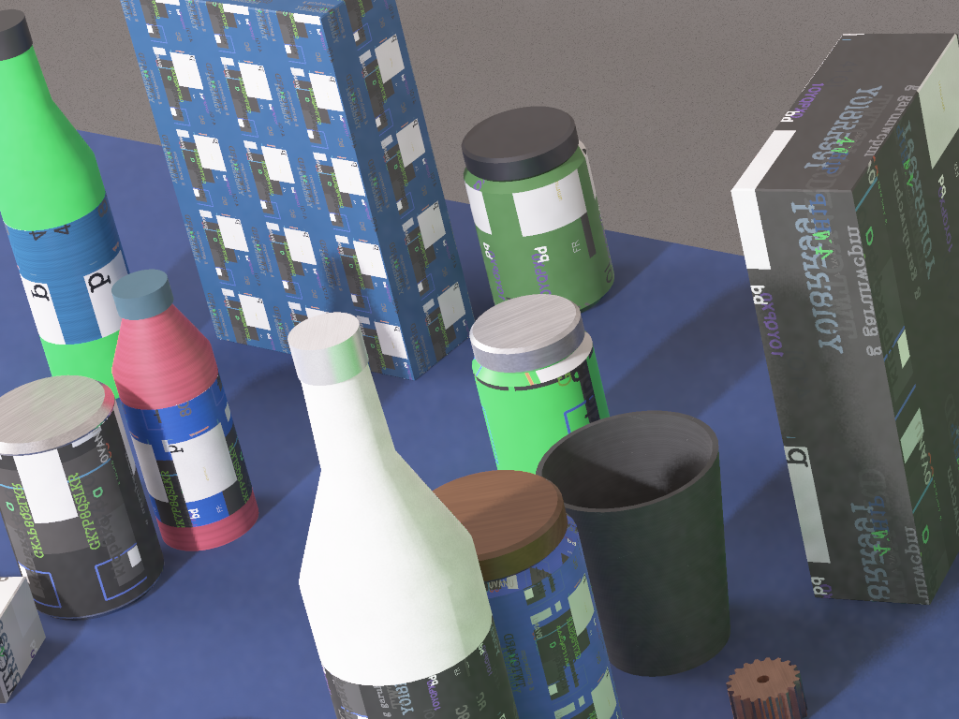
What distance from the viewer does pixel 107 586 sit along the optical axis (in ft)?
6.432

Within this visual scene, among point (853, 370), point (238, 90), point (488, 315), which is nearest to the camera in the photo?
point (853, 370)

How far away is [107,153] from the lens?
2.471 metres

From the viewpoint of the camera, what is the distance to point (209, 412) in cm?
197.7

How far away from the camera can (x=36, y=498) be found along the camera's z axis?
1.933 meters

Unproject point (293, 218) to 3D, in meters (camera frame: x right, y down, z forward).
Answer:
(-0.104, -0.079, 2.110)

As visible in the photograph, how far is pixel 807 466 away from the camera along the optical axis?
180.2 centimetres

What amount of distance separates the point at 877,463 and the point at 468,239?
0.522 meters

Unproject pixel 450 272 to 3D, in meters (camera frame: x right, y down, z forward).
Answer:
(-0.016, -0.049, 2.126)

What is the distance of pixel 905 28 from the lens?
421.8 cm

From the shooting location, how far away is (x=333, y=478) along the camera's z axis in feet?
5.132

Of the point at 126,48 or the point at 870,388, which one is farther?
the point at 126,48

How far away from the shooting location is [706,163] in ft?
13.245

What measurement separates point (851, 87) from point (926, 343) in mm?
127

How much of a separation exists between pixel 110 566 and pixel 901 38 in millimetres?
491

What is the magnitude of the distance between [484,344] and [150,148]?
1.941 feet

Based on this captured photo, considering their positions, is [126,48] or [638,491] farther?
[126,48]
